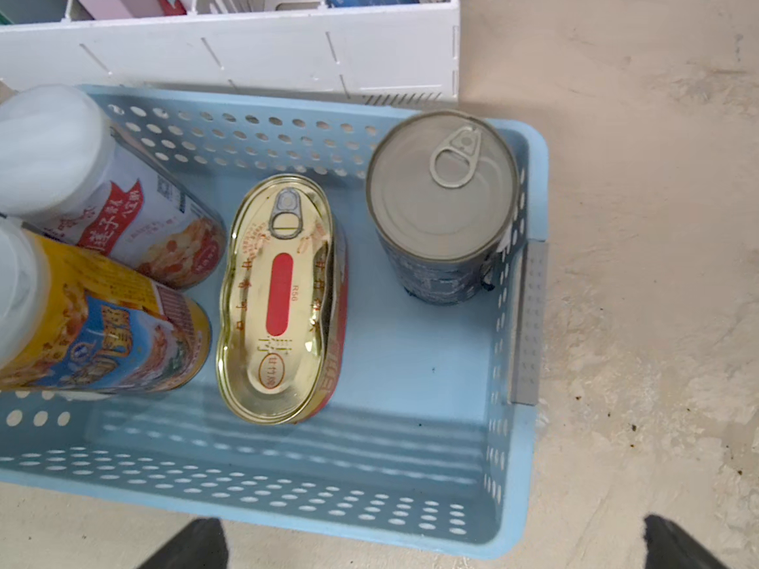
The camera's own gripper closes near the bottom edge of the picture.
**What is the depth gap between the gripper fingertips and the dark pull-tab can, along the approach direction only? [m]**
0.150 m

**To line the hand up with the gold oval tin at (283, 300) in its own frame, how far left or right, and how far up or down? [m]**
left: 0.094 m, then down: 0.037 m

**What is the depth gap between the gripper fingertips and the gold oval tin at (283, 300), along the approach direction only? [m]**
0.182 m

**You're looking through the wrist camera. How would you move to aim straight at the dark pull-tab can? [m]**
right: 0.004 m, then up: 0.031 m

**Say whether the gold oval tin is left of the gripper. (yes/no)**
yes

